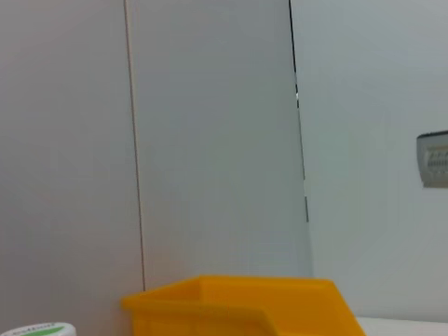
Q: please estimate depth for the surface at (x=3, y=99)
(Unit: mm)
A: About 533 mm
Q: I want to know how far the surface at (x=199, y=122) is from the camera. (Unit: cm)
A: About 77.1 cm
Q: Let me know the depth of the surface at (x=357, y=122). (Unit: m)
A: About 0.948 m
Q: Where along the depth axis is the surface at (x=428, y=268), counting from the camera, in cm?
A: About 88.3 cm
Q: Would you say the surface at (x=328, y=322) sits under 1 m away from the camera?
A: Yes
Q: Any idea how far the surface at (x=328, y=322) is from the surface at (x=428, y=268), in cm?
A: About 33.9 cm
